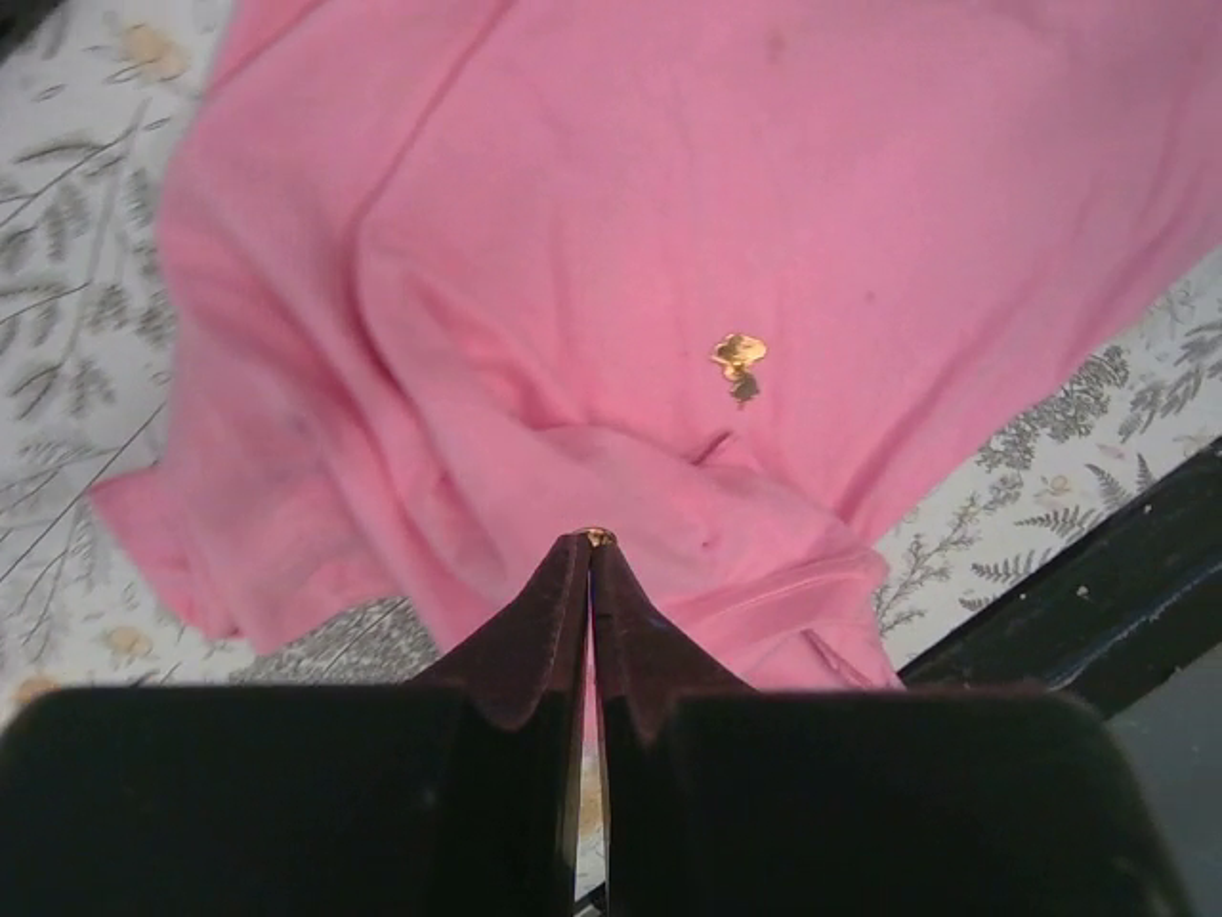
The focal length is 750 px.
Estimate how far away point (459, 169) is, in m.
0.252
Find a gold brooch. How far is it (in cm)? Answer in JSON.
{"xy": [739, 352], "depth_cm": 30.1}
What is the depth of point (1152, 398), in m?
0.350
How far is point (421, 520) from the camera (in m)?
0.256
